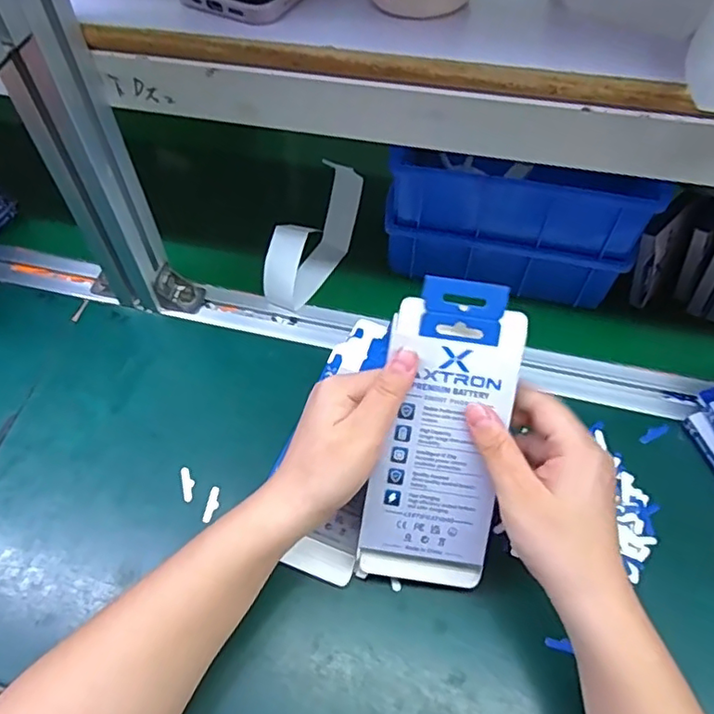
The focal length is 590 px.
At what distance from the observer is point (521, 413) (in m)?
0.367

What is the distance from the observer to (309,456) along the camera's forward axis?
1.107 feet

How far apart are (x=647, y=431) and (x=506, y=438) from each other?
17.8cm

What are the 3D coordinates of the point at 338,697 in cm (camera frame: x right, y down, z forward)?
(-1.2, 20.9, 36.2)

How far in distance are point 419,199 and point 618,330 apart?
0.223 metres

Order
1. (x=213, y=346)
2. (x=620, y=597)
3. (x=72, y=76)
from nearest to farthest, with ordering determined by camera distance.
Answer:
1. (x=620, y=597)
2. (x=72, y=76)
3. (x=213, y=346)

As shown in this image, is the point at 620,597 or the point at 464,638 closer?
the point at 620,597

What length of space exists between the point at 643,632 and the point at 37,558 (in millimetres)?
379

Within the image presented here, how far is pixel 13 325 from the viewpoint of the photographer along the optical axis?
50.9cm

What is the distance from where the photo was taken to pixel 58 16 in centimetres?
33.0

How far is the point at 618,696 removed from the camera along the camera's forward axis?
29.9 centimetres

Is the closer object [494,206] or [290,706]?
[290,706]

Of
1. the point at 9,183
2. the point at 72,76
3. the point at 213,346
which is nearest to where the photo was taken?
the point at 72,76

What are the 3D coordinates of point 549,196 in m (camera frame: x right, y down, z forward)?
(0.143, -0.120, 0.449)

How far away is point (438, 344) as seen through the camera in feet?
1.153

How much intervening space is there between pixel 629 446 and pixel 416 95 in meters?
0.294

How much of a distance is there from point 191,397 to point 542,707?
324 mm

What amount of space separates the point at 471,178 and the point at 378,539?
0.277 metres

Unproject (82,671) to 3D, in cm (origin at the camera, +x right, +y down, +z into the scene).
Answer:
(-14.7, 16.8, 30.7)

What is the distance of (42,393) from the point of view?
475mm

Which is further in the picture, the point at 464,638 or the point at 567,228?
the point at 567,228

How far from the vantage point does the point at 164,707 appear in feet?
1.048

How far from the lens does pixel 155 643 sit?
30.9 centimetres
